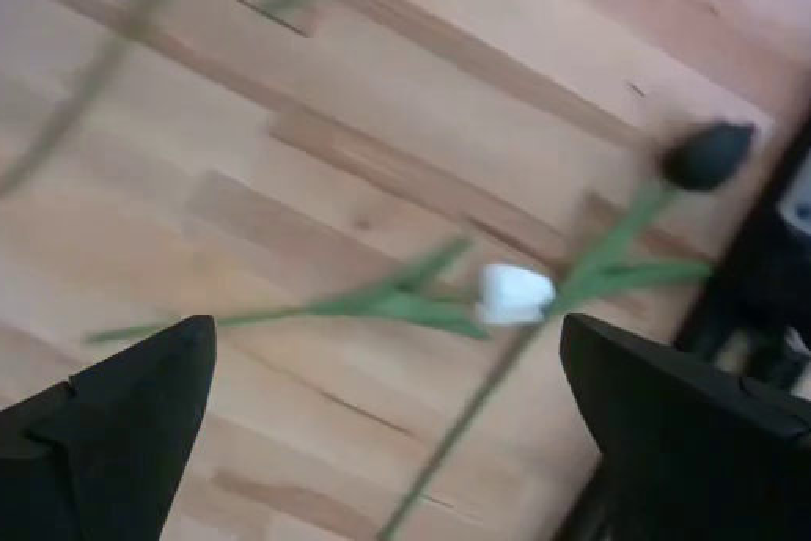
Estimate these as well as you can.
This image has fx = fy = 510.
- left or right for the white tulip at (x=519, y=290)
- Right
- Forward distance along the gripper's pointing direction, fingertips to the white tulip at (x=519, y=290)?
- 0.189 metres
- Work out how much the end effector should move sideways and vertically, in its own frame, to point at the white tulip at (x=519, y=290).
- 0.090 metres right and 0.076 metres down
